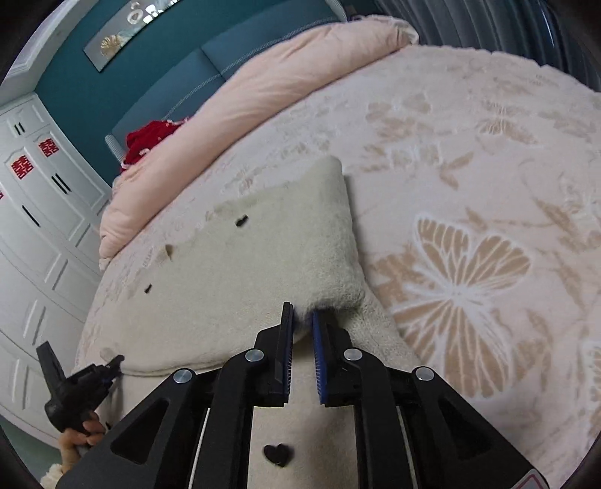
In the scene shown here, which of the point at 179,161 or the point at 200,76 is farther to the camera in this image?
the point at 200,76

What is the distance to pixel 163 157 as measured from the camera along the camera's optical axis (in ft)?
2.169

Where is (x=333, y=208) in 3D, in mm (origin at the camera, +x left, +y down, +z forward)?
(-26, -37, 191)

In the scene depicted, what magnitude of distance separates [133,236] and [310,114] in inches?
30.21

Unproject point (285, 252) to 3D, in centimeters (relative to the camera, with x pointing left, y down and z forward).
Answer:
(1.5, 0.0, 21.1)

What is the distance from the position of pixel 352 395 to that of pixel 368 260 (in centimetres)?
12.5

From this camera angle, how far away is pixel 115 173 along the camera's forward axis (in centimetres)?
149.3

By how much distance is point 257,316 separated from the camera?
0.179 m

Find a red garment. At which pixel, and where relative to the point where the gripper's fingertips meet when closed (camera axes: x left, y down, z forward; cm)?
[150, 138], offset (79.1, -62.8, 78.4)

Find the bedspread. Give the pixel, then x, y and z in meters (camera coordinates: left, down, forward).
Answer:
(469, 282), at (-0.109, 0.019, 0.123)

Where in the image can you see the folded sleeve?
(262, 263)

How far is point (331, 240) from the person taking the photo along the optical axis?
16.4 cm

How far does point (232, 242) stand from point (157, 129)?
113.7 cm

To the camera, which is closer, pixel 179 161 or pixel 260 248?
pixel 260 248

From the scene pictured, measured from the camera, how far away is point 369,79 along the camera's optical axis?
20.88 inches

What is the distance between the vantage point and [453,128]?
0.731 ft

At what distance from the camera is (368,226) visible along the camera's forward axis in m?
0.199

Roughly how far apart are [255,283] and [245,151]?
0.470 metres

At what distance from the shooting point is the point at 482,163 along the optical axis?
0.170 metres

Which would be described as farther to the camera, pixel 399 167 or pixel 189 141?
pixel 189 141
